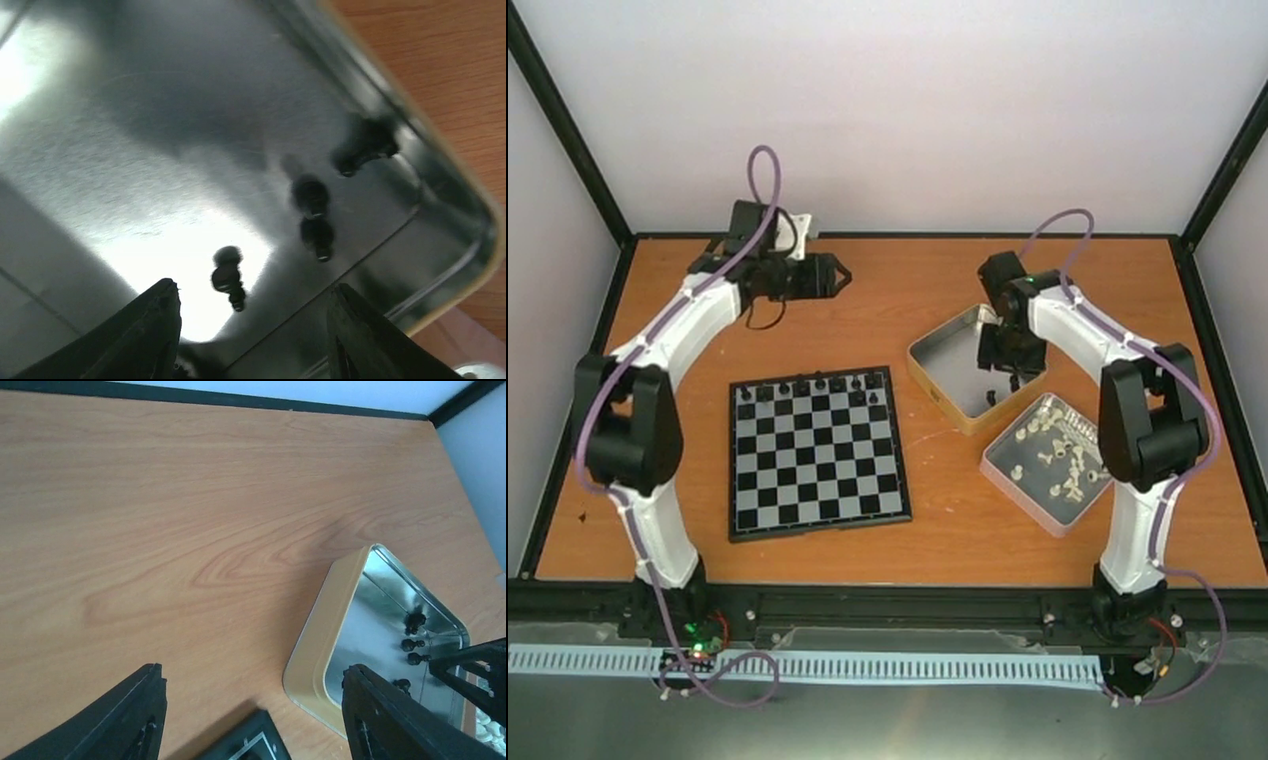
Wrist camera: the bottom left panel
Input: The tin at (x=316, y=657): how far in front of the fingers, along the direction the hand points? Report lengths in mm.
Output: Estimated 143 mm.
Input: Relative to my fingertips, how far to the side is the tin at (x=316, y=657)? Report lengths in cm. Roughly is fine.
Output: From here, 5 cm right.
